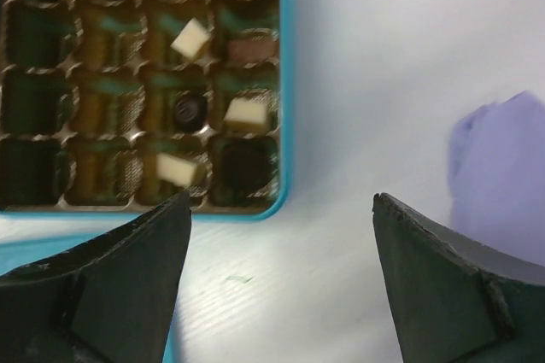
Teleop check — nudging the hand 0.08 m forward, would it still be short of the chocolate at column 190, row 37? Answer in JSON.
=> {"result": true}
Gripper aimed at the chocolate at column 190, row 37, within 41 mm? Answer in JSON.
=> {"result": false}
